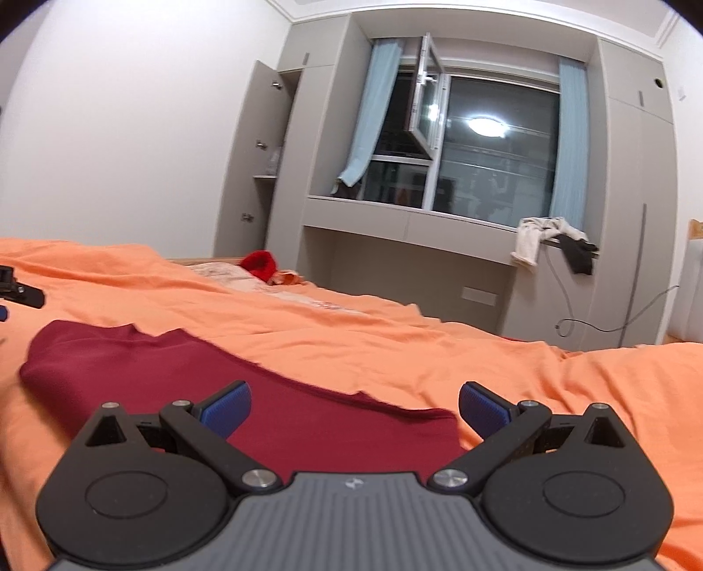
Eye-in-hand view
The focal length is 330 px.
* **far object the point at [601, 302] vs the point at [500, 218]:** the point at [500, 218]
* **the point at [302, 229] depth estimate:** 6.8ft
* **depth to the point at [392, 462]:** 0.8ft
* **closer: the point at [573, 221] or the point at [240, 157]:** the point at [573, 221]
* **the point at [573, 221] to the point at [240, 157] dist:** 7.7ft
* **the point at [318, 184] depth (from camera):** 6.9ft
